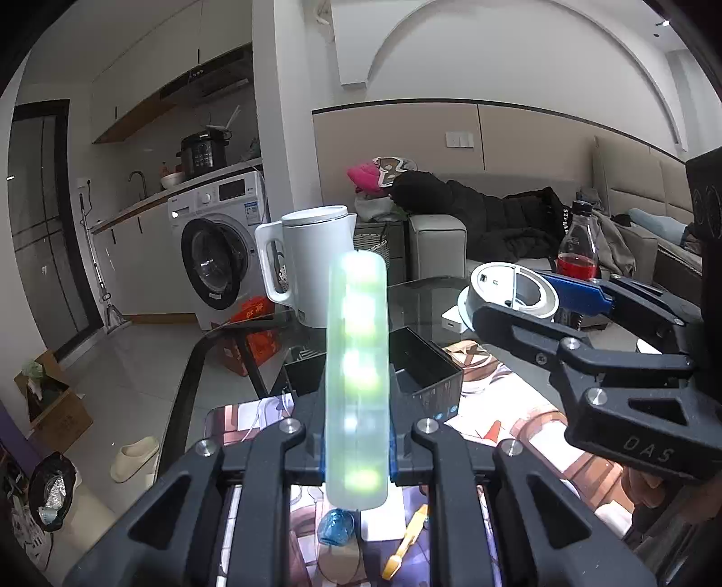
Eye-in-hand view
**If I'm looking through this camera, how far away is the surface at (x=173, y=213)? Roughly is fine. Use a full sentence.**
The distance from the camera to the surface at (x=173, y=213) is 4 ft.

**depth from camera for the surface at (x=490, y=160)
Roughly is fine. Use a full sentence.**
The distance between the lens and the surface at (x=490, y=160) is 5 ft.

**how far away is the surface at (x=440, y=84) from the surface at (x=490, y=160)
Roughly is fine. Use a full sentence.**
The direct distance between the surface at (x=490, y=160) and the surface at (x=440, y=84) works out to 2 ft.

